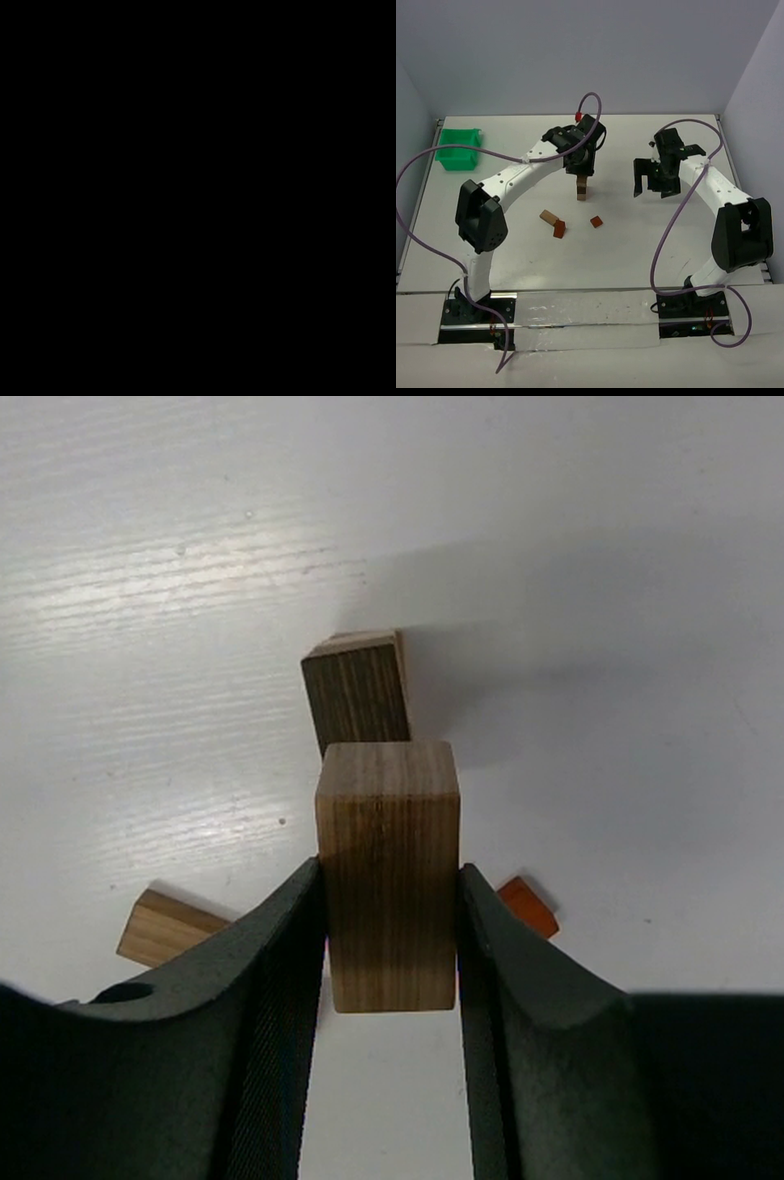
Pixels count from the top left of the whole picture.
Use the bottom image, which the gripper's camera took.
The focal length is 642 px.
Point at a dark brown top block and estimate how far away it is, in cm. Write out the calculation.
Pixel: (358, 690)
Endpoints: (309, 697), (404, 682)
Size in the image = √((404 − 309)² + (697 − 682)²) = 96 px
Real size ≈ 3.0 cm
Depth = focal length × real size / size in the image = 642 × 3.0 / 96 = 20.1 cm
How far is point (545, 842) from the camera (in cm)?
30.1
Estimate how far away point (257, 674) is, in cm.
27.3
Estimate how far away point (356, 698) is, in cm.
20.3
